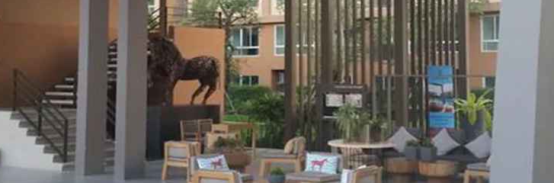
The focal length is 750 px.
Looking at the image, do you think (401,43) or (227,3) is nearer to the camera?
(401,43)

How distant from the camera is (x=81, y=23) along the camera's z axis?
11462 mm

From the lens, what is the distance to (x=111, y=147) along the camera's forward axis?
13374 millimetres

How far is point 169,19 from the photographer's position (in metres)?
23.4

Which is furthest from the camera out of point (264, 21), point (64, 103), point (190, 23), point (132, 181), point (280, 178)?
point (264, 21)

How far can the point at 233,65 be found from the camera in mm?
28802

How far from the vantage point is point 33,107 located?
1445cm

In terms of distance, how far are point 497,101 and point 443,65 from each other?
1122 cm

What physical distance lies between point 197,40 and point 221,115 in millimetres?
2023

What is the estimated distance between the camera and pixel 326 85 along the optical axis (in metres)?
15.6

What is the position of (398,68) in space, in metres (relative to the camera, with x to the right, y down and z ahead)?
(2.47, -0.47, 15.14)

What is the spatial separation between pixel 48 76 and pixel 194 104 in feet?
10.4

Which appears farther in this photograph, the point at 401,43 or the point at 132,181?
the point at 401,43

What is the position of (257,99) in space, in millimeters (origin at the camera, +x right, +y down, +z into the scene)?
(-498, 209, 19517)

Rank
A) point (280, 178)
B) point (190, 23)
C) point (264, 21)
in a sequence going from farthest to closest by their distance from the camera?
point (264, 21) > point (190, 23) > point (280, 178)

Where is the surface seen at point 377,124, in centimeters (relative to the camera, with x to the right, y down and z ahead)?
(139, 46, 1030)

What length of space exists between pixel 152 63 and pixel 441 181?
6316mm

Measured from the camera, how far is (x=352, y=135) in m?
10.3

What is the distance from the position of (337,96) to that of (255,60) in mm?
20130

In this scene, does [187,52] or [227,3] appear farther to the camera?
[227,3]

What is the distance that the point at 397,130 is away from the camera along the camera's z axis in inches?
501

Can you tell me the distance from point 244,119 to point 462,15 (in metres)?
9.55

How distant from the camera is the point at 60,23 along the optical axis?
16.2m
